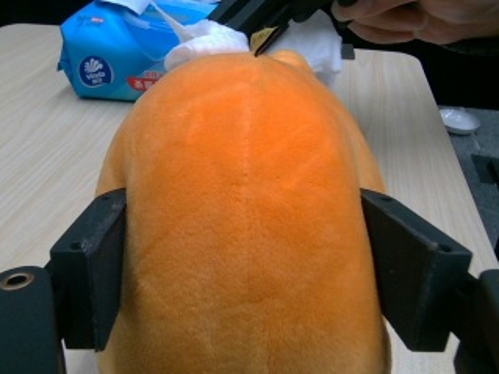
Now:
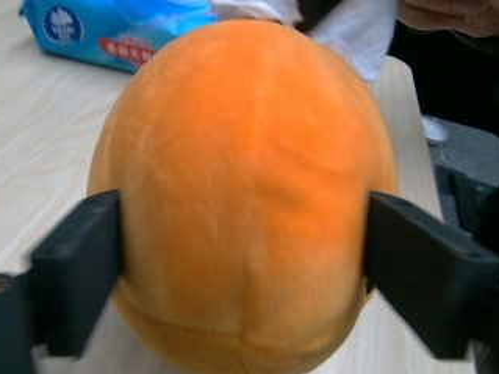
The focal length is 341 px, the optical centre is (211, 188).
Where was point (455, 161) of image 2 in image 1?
[493, 148]
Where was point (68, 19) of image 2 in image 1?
[99, 66]
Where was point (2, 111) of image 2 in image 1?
[53, 151]
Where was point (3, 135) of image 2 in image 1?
[57, 170]
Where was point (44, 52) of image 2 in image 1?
[81, 97]
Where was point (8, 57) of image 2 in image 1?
[51, 106]
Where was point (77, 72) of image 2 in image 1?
[111, 110]
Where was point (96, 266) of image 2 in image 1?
on the gripper
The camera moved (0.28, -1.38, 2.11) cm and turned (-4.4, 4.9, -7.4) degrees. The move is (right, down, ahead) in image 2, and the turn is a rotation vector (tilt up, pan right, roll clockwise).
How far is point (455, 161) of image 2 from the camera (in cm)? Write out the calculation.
In image 1: (493, 148)
Lens distortion: small
Corrected for the turn = (493, 148) rotated by (4.4, -4.9, 7.4) degrees = (453, 158)
Parallax in y = 158 − 161 = -3 px, too small to triangulate
Depth ≈ 132.4 cm
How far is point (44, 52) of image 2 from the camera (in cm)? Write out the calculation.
In image 1: (81, 97)
Lens distortion: small
Corrected for the turn = (81, 97) rotated by (4.4, -4.9, 7.4) degrees = (58, 45)
Parallax in x = 58 − 44 = 14 px
Pixels from centre = 58 − 211 = -153 px
Depth = (focal length × move right − pixels from centre × move ahead) ÷ parallax = (341 × 0.28 − (-153) × 2.11) ÷ 14 = (95.48 − (-322.83)) ÷ 14 = 418.31 ÷ 14 = 29.9 cm
